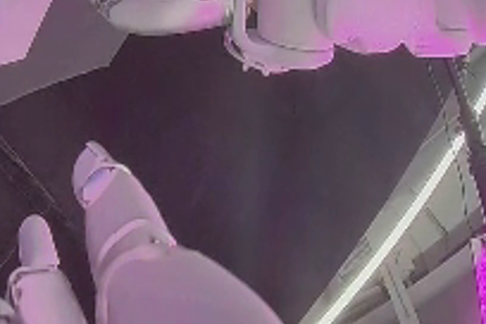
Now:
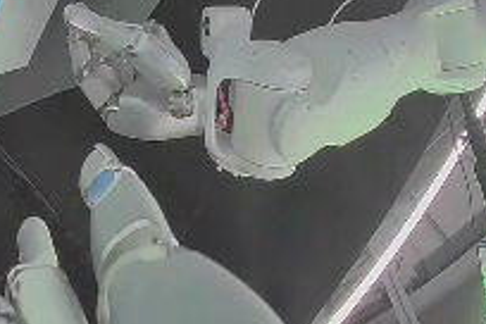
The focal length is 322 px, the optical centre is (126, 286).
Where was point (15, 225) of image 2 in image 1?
[15, 218]
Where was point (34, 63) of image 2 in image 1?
[31, 55]
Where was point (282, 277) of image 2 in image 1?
[278, 266]
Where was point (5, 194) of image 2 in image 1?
[5, 182]
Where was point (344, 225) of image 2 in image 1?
[340, 215]
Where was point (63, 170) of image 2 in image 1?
[60, 159]
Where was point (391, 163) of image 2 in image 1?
[389, 155]
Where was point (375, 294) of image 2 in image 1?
[373, 286]
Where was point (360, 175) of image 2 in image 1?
[357, 166]
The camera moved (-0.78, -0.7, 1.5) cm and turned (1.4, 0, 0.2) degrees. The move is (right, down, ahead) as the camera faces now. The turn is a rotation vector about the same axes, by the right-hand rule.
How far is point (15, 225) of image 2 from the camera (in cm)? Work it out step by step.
Match in image 1: (15, 218)
Lens distortion: too large to triangulate
Depth by eye: about 91.2 cm
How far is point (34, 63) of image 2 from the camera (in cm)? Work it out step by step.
Match in image 1: (31, 55)
Lens distortion: too large to triangulate
Depth by eye: about 37.9 cm
